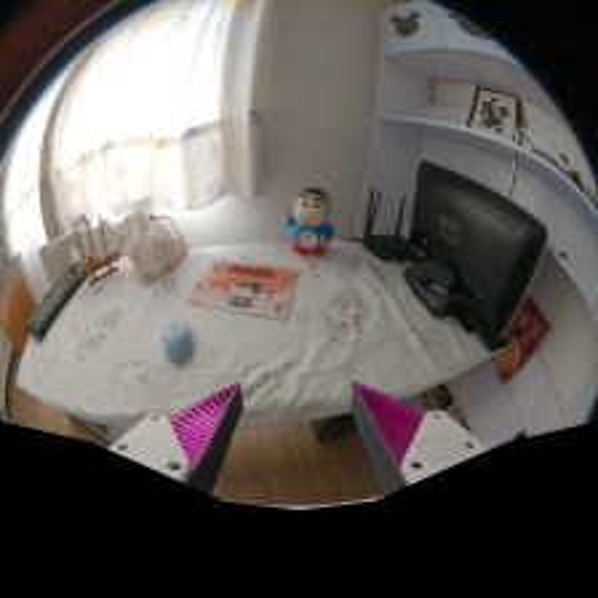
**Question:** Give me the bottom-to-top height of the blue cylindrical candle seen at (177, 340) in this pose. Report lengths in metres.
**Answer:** Its top is 0.039 m up.

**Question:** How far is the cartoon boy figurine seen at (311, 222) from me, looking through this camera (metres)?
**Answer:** 0.649 m or so.

